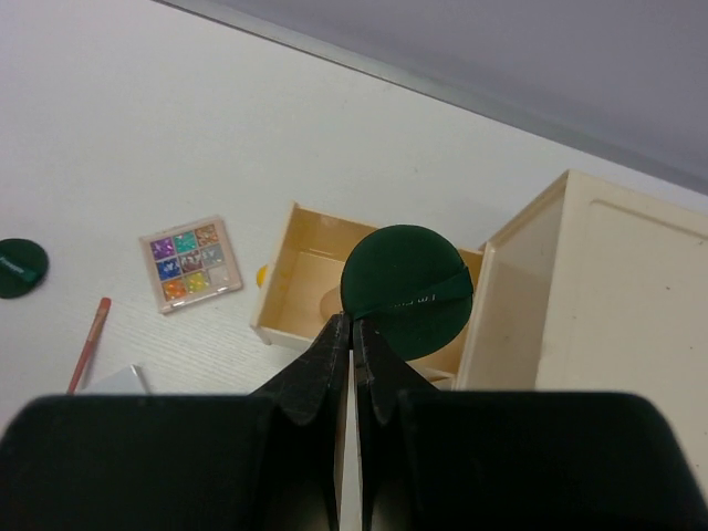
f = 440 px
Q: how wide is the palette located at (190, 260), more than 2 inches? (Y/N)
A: Y
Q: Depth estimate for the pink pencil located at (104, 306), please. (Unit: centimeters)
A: Close to 36.1 centimeters.
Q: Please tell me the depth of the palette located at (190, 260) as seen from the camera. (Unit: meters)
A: The camera is 0.378 meters from the palette located at (190, 260).
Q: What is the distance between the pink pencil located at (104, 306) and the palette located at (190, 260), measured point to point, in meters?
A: They're about 0.079 meters apart.
